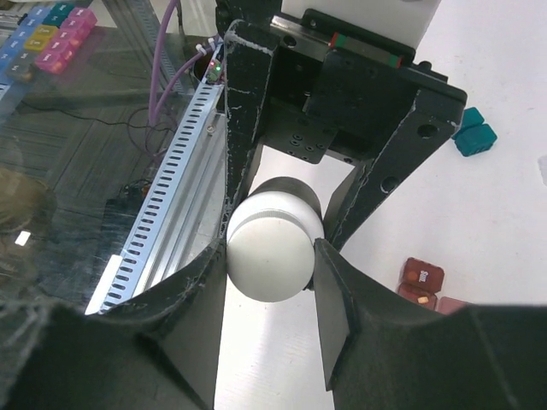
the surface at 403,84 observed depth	5.4 in
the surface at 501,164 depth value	16.4 in
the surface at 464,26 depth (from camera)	20.6 in
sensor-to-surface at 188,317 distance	3.1 in
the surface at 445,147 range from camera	17.1 in
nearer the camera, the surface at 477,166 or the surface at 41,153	The surface at 477,166
